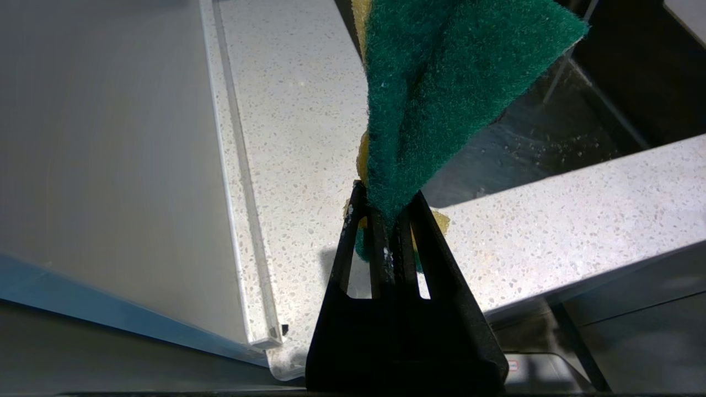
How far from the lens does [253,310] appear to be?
0.264 m

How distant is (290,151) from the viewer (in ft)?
1.278

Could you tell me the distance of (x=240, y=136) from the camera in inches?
15.15

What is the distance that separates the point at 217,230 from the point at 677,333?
895 mm

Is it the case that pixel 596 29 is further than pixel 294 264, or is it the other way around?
pixel 596 29

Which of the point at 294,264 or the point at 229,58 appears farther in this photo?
the point at 229,58

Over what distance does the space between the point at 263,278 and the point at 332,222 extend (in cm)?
8.9

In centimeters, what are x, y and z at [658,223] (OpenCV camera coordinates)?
(29.4, 1.9, 34.3)

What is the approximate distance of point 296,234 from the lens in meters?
0.350

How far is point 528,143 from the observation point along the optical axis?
0.661 m

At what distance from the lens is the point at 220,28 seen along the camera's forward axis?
439mm

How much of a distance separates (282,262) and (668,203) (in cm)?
38.4

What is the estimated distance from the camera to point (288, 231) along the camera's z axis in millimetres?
351

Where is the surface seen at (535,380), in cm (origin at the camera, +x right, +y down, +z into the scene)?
(41.3, 40.3, 80.7)

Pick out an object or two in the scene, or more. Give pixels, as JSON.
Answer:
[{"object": "sponge", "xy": [441, 82]}]

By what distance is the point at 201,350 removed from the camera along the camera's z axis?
200 mm

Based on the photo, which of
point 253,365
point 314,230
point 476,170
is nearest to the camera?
point 253,365
